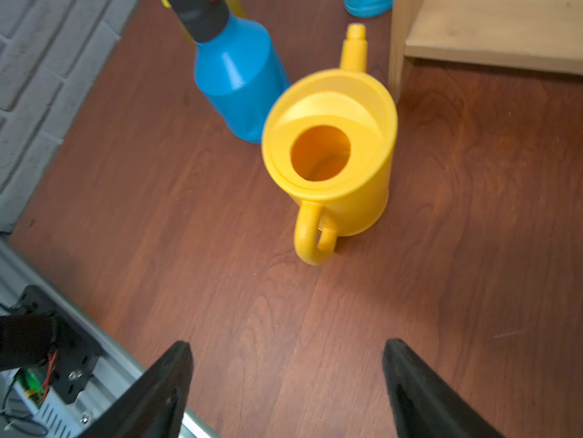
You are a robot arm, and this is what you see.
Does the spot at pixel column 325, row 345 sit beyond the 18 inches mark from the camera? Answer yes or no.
no
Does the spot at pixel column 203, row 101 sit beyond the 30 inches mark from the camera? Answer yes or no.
no
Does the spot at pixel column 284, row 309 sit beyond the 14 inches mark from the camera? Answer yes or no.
no
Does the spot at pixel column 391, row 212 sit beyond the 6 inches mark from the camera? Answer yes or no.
yes
